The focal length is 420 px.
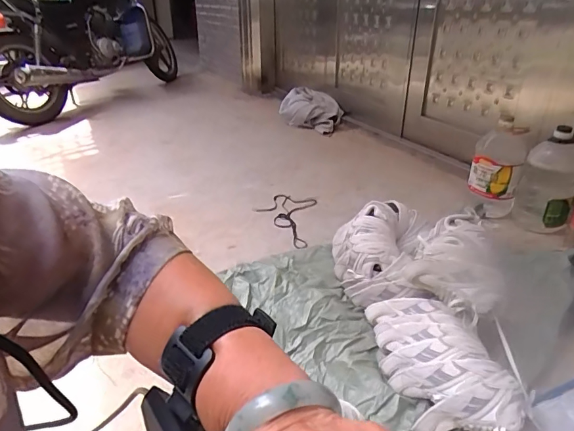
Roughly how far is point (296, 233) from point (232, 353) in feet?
4.090

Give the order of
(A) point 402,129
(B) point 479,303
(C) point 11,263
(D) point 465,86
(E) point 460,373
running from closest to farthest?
(C) point 11,263 < (E) point 460,373 < (B) point 479,303 < (D) point 465,86 < (A) point 402,129

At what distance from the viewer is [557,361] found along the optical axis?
1.001 m

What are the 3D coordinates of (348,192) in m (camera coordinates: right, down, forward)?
(0.249, -0.094, 1.697)

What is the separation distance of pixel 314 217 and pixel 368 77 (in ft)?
4.538

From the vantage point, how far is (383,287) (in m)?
1.033

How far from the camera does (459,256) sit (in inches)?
36.67

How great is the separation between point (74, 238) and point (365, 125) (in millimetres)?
2112

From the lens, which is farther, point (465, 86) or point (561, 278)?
point (465, 86)

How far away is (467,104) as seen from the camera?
1.732m

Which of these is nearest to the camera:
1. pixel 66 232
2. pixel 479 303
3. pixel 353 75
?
pixel 66 232

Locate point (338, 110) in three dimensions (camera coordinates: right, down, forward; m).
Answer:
(0.300, -0.614, 2.439)

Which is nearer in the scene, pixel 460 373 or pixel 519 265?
pixel 460 373

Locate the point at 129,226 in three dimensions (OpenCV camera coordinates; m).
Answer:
(-0.111, 0.008, 0.295)

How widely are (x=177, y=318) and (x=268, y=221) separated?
4.389 ft

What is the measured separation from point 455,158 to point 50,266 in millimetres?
1797

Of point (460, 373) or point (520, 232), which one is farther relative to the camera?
point (520, 232)

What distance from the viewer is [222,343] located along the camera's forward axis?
0.239 m

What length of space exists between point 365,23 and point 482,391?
6.773ft

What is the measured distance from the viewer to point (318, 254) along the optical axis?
127.7 centimetres

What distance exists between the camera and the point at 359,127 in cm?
227.9

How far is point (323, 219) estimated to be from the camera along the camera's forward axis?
1.544 metres

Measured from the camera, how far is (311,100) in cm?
250.8
